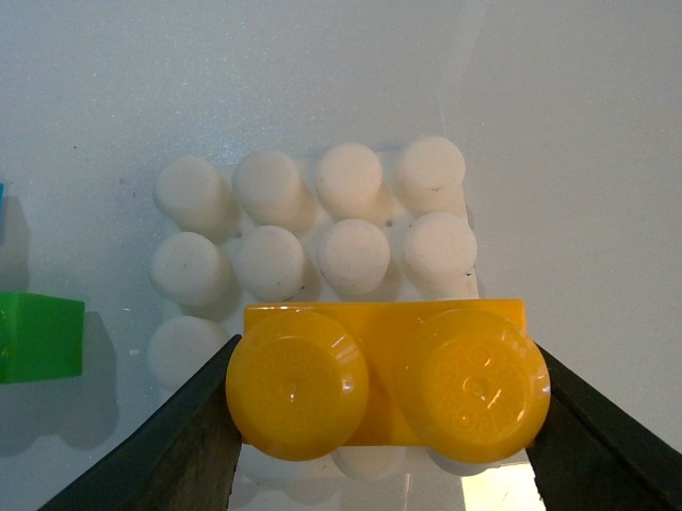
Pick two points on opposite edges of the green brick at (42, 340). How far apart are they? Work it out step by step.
Physical size ≈ 3.0 cm
Opposite edges: (42, 295), (42, 380)
Size in the image = 380 - 295 = 85 px
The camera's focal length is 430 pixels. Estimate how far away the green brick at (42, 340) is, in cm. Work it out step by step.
Depth = focal length × physical size / size in the image = 430 × 3.0 / 85 = 15.2 cm
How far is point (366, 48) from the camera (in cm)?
20.5
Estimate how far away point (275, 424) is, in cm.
7.2
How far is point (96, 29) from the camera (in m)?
0.217
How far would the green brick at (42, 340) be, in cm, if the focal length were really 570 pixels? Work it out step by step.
Depth = focal length × physical size / size in the image = 570 × 3.0 / 85 = 20.1 cm
